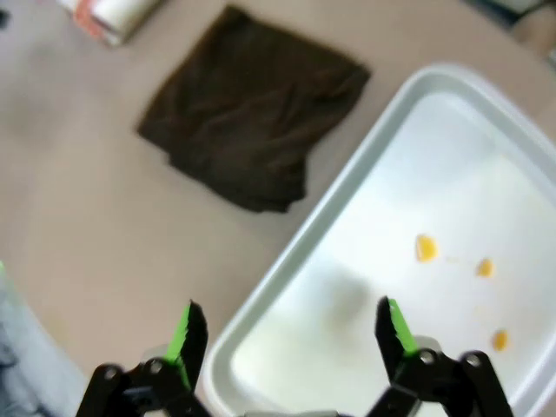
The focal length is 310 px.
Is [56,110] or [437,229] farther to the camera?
[56,110]

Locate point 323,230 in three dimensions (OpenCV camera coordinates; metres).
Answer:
(0.035, 0.013, 0.243)

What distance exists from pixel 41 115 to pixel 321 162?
34.2cm

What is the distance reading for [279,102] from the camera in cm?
25.0

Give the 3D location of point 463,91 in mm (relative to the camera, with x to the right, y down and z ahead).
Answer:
(163, -108, 231)

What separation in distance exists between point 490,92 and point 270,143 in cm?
22.4

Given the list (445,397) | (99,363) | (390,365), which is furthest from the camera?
(99,363)

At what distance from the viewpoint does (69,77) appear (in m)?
0.299

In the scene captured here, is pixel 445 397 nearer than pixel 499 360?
Yes

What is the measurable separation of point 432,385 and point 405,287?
171mm

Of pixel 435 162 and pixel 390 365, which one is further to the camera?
pixel 435 162

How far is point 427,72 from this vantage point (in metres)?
0.227

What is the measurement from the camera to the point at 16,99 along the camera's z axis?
313mm

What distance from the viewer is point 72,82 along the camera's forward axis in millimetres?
298

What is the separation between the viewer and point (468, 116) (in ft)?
0.797

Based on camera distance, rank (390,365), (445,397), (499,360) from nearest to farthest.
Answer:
(445,397)
(390,365)
(499,360)

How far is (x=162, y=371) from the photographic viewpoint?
0.091 meters

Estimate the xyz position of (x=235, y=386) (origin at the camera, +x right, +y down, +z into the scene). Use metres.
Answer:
(-0.036, 0.146, 0.241)

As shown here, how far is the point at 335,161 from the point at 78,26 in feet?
1.240

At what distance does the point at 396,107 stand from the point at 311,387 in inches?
9.41

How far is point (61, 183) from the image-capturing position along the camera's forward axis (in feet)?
0.945

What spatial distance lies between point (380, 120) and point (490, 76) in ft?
0.503

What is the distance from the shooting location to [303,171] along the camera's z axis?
250mm
